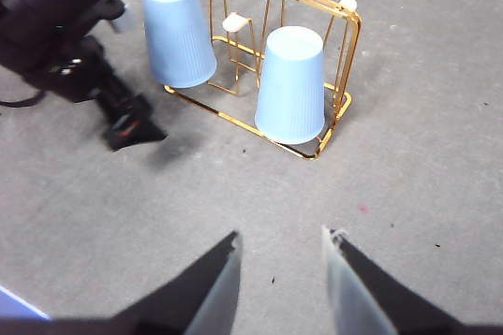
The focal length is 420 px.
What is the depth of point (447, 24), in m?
0.685
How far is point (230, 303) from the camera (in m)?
0.113
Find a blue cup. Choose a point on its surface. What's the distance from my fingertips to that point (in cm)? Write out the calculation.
Where the fingertips would meet: pixel (290, 240), depth ≈ 13.4 cm
Blue cup: pixel (177, 34), depth ≈ 43.7 cm
Ahead = object depth - fingertip depth = 43.7 - 13.4 = 30.3 cm
Right of the fingertips ≈ -11.6 cm
Down from the fingertips ≈ -15.6 cm
Total distance = √(ahead² + right² + down²) = √(30.3² + (-11.6)² + (-15.6)²) = 36.0 cm
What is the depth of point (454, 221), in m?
0.484
